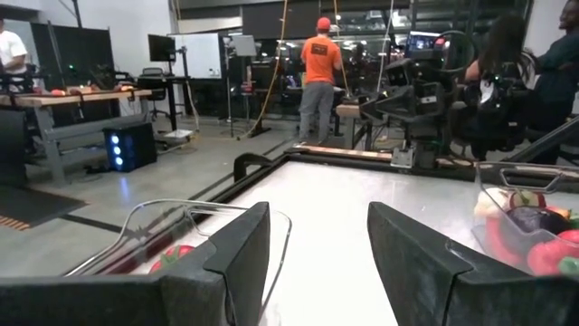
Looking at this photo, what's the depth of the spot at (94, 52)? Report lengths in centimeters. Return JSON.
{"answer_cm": 337.9}

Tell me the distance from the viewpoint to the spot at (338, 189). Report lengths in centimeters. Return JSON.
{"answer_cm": 63.4}

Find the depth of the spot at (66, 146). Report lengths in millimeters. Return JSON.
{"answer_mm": 2762}

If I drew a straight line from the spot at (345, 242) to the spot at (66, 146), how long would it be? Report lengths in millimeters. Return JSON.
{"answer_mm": 3233}

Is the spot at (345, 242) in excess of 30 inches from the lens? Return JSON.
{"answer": false}

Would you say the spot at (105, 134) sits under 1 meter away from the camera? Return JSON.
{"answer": false}

